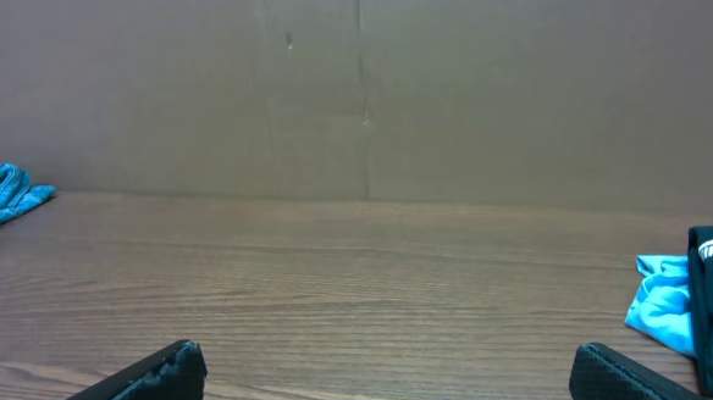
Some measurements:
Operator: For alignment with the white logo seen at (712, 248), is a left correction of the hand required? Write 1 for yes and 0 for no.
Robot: 0
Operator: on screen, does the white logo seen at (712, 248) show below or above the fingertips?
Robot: The white logo seen at (712, 248) appears above the fingertips in the photo.
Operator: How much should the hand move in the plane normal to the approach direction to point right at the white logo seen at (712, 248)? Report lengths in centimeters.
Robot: The in-plane displacement from the gripper axis to the white logo seen at (712, 248) amounts to 29.0 centimeters to the right and 9.9 centimeters down.
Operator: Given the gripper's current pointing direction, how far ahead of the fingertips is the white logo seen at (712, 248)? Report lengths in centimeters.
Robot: The axial distance from the jaws to the white logo seen at (712, 248) is 23.9 centimeters.
